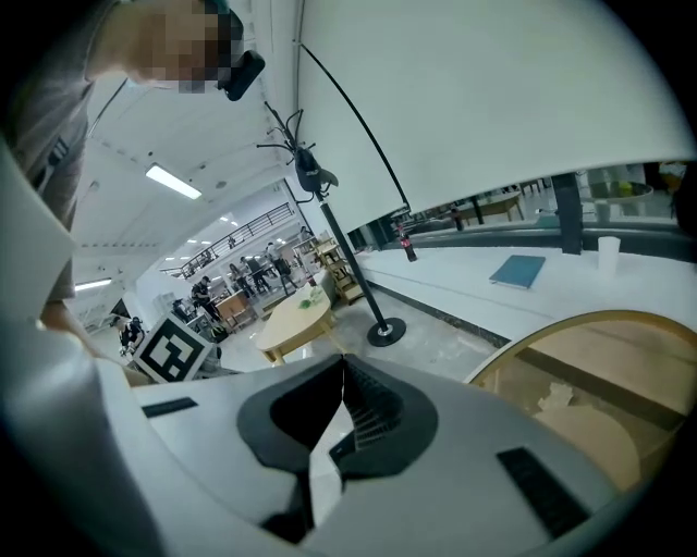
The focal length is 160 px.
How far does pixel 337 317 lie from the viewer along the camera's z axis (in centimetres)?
183.1

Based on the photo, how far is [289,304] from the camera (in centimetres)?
137.2

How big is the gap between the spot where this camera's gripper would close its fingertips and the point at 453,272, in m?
0.808

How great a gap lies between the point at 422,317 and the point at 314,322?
79.2 cm

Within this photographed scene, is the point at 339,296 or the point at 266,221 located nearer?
the point at 339,296

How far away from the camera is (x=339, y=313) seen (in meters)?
1.887

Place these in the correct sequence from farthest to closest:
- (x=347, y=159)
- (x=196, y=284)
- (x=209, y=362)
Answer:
(x=196, y=284)
(x=347, y=159)
(x=209, y=362)

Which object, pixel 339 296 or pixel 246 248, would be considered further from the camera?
pixel 246 248

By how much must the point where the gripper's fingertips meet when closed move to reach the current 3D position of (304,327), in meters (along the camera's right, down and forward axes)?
(-0.194, 0.201, 0.676)

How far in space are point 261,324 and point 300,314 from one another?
257.5 centimetres

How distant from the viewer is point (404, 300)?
1391 mm

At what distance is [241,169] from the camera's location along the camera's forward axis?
2.613 m

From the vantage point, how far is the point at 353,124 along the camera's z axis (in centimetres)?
96.2

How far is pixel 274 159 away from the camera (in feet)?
9.618

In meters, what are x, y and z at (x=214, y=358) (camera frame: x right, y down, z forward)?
(-0.161, 0.101, 0.159)

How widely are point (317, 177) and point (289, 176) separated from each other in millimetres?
3257

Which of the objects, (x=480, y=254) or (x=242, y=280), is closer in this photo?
(x=480, y=254)

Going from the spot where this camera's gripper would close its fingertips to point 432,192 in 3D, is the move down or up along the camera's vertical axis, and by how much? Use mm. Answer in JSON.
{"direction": "up", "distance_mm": 512}

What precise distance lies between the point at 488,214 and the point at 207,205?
5036 mm

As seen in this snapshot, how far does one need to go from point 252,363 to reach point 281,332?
1.401 m

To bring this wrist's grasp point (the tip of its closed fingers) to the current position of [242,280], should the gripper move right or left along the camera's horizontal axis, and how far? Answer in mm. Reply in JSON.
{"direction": "left", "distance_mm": 2481}

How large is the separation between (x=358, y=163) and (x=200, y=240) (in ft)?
15.103

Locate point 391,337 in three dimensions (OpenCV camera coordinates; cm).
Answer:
(32.0, 41.9, 106.8)

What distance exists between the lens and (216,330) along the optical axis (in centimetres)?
327.6

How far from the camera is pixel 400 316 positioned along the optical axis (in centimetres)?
127.6

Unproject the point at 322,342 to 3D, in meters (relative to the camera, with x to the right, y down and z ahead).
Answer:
(-0.212, 0.628, 1.510)

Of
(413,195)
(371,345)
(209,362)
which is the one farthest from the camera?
(371,345)
